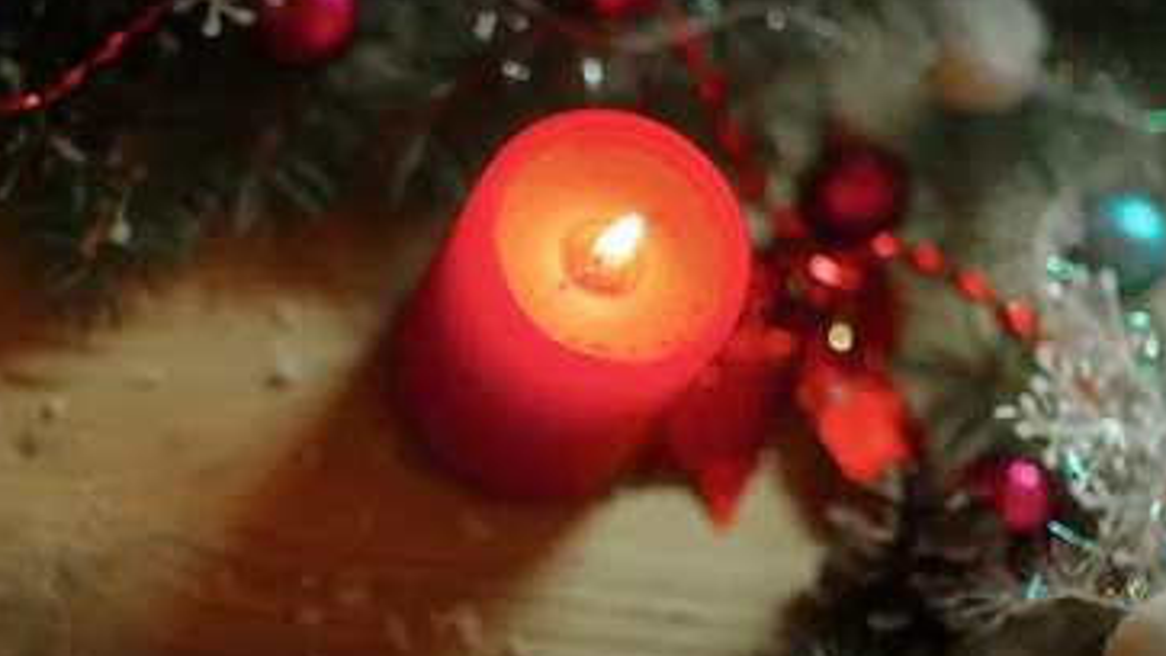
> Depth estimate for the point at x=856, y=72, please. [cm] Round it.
71 cm
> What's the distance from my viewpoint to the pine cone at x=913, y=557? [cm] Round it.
63 cm
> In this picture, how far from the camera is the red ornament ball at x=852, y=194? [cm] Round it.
67 cm
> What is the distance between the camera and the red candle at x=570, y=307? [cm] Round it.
60 cm
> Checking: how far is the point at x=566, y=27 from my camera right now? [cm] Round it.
68 cm
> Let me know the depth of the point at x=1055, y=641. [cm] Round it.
65 cm
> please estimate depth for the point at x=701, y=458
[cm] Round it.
67 cm
